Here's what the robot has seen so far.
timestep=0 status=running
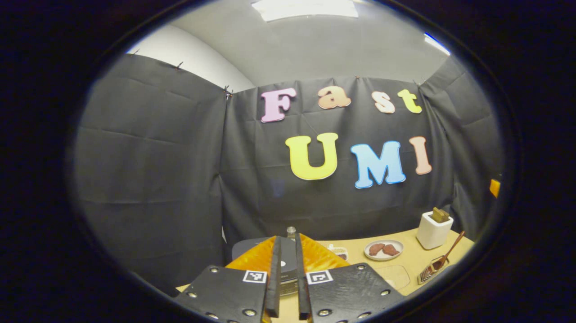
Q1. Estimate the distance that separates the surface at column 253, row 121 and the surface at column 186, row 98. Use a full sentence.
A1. As the crow flies, the surface at column 253, row 121 to the surface at column 186, row 98 is 62.4 cm.

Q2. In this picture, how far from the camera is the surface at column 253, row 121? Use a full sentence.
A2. The camera is separated from the surface at column 253, row 121 by 111.2 cm.

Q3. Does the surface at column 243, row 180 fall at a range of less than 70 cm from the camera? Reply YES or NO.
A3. NO

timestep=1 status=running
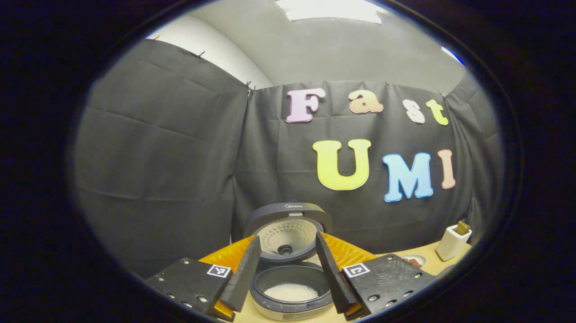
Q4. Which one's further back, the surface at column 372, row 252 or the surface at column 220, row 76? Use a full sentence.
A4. Of the two, the surface at column 372, row 252 and the surface at column 220, row 76, the farther is the surface at column 220, row 76.

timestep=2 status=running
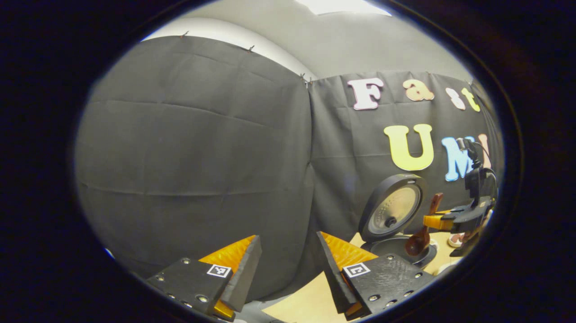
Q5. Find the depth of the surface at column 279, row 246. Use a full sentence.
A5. The photo places the surface at column 279, row 246 at a depth of 74.2 cm.

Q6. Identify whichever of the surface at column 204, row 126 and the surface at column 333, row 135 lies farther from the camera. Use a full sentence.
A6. Of the surface at column 204, row 126 and the surface at column 333, row 135, the one farther from the camera is the surface at column 333, row 135.

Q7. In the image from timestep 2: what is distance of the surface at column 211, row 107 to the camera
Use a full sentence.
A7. The scene depth at the surface at column 211, row 107 is 56.2 cm.

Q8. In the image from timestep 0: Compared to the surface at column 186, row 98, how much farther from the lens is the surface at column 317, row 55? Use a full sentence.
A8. From the viewpoint, the surface at column 317, row 55 is farther than the surface at column 186, row 98 by approximately 110.2 cm.

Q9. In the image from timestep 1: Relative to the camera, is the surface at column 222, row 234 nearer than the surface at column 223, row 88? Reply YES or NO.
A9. YES

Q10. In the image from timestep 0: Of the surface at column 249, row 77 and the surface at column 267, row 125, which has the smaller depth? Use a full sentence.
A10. Measured from the camera, the closer of the surface at column 249, row 77 and the surface at column 267, row 125 is the surface at column 267, row 125.

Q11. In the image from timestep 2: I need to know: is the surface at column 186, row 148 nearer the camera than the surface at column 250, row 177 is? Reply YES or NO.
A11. YES

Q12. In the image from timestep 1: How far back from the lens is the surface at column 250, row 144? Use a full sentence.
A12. The distance between the camera and the surface at column 250, row 144 comes out to 101.3 cm.

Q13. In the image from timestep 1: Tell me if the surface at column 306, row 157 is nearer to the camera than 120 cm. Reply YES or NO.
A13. YES

